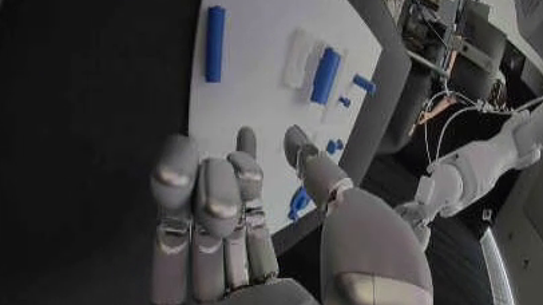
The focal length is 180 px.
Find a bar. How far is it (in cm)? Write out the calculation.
Location: (215, 44)
Endpoints: (212, 82), (217, 6)
Size in the image = sqrt((217 - 212)**2 + (82 - 6)**2) = 76 px
True size ~ 5.0 cm
Depth = focal length * true size / size in the image = 180 * 5.0 / 76 = 11.8 cm
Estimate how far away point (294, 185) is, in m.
0.353
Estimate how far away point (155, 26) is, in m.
0.099
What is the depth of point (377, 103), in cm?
47.5
